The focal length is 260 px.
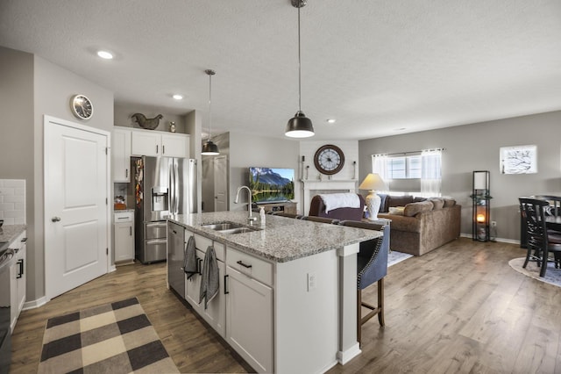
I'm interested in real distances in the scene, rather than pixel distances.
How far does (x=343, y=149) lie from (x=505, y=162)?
155 inches

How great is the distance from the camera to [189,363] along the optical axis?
6.19 ft

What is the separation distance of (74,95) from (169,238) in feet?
6.84

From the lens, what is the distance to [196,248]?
2.43 metres

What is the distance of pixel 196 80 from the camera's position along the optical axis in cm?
339

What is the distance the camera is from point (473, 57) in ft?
8.99

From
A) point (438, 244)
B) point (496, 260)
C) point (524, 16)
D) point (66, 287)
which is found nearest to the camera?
point (524, 16)

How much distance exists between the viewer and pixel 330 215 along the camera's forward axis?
4.32 m

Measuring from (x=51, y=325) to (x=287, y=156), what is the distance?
630 cm

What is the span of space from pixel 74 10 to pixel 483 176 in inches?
276

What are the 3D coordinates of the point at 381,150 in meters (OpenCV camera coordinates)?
(2.94, -1.06, 7.67)

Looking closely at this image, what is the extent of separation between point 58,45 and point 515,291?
5.51 metres

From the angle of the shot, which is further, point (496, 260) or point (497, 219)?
point (497, 219)

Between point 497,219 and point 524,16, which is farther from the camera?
point 497,219

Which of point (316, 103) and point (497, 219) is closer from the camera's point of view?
point (316, 103)

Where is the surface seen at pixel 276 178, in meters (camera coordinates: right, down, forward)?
(-0.11, -0.23, 7.14)

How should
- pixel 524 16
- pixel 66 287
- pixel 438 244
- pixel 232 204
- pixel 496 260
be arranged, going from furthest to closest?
pixel 232 204 > pixel 438 244 > pixel 496 260 > pixel 66 287 > pixel 524 16

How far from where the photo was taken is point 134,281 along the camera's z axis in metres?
3.44

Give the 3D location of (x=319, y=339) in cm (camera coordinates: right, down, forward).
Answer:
(26, 100, 174)

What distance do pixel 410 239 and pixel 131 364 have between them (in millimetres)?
4318

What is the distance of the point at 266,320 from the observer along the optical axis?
158 cm

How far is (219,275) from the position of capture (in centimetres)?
204

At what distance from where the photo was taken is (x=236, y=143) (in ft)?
22.1
